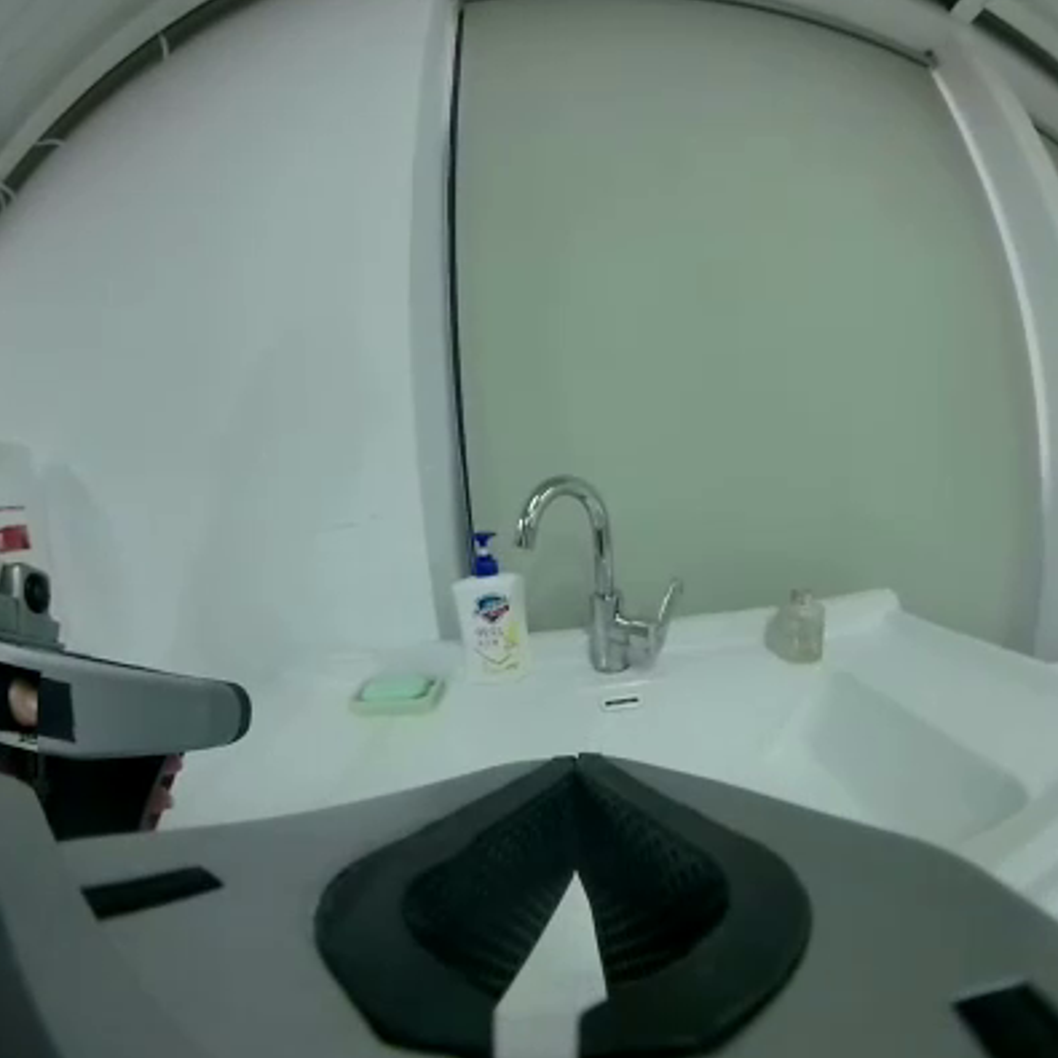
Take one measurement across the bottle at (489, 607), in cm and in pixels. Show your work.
Actual size ≈ 19.2 cm
Opposite edges: (481, 533), (498, 679)
Apparent size = √((498 − 481)² + (679 − 533)²) = 147 px
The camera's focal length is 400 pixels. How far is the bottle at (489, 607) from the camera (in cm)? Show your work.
Distance = focal length × actual size / apparent size = 400 × 19.2 / 147 = 52.2 cm
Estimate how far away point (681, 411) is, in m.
0.703
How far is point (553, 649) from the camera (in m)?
0.576
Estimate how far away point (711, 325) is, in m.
0.685
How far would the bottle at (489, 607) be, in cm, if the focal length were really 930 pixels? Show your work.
Distance = focal length × actual size / apparent size = 930 × 19.2 / 147 = 121.5 cm
